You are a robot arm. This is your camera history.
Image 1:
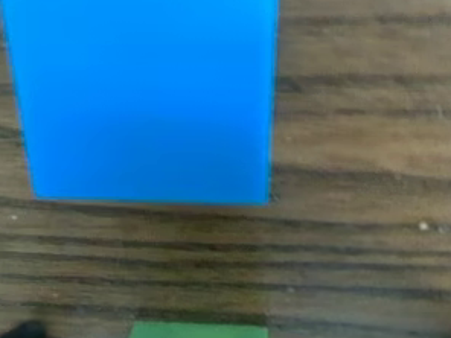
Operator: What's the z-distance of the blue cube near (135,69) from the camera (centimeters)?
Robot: 5.0 cm
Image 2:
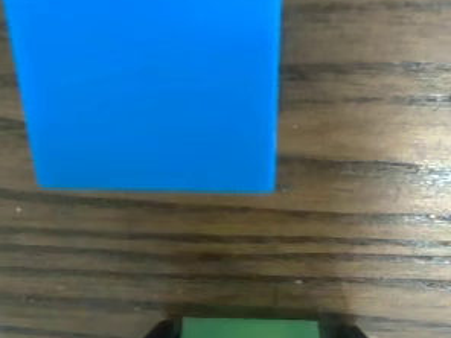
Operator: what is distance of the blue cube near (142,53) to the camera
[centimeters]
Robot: 4.8 cm
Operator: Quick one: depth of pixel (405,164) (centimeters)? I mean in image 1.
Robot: 8.1 cm
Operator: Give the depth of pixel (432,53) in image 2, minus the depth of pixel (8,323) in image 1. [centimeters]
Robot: -2.3 cm
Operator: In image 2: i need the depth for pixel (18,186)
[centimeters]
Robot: 8.7 cm
